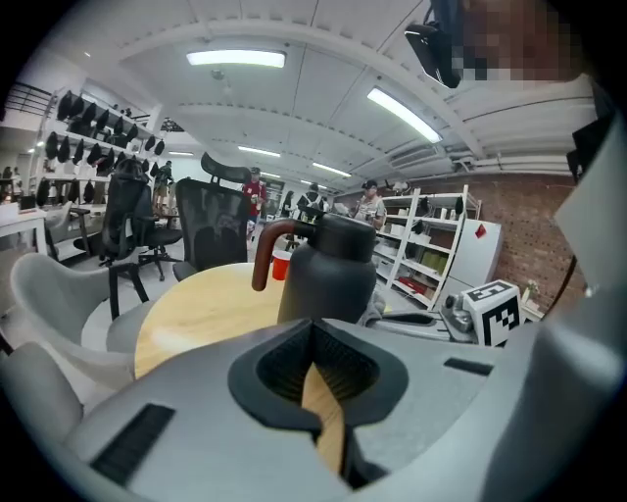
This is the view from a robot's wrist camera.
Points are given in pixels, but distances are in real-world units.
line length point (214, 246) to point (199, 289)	635 mm.
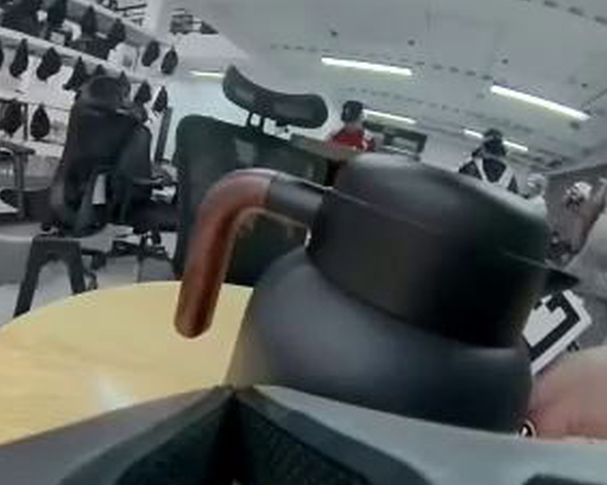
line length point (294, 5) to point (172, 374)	4266 mm.
